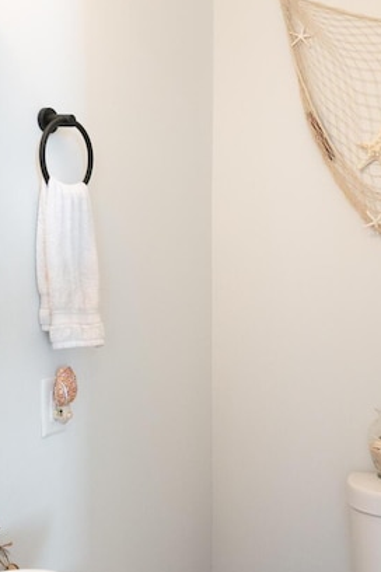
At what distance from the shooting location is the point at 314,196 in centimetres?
179

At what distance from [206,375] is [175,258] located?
0.40 metres

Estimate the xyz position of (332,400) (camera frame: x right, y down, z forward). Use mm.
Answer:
(415, 333, 1762)

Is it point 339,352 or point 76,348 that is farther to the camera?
point 339,352

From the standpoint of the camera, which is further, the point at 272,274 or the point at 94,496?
the point at 272,274

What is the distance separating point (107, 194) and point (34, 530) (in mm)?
728

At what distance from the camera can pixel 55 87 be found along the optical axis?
4.21ft

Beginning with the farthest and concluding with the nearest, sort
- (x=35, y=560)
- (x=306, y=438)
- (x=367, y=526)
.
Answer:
1. (x=306, y=438)
2. (x=367, y=526)
3. (x=35, y=560)

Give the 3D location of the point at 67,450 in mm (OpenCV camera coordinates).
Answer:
(-252, 345, 1303)

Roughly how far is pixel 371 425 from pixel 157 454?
602mm

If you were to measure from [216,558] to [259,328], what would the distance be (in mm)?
747

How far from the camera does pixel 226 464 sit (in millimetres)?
1919

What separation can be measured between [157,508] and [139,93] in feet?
3.49

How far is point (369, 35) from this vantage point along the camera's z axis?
172 cm

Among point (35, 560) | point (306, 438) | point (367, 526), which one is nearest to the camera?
point (35, 560)

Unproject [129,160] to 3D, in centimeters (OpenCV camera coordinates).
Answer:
(-14, -30, 152)

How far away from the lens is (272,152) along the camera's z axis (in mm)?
1852

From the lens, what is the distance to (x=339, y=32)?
5.77 ft

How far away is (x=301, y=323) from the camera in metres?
1.81

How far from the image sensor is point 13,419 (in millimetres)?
1169

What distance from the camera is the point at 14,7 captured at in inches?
46.6

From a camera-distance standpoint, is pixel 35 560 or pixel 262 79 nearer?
pixel 35 560

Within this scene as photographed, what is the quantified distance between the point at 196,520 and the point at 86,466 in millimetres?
632
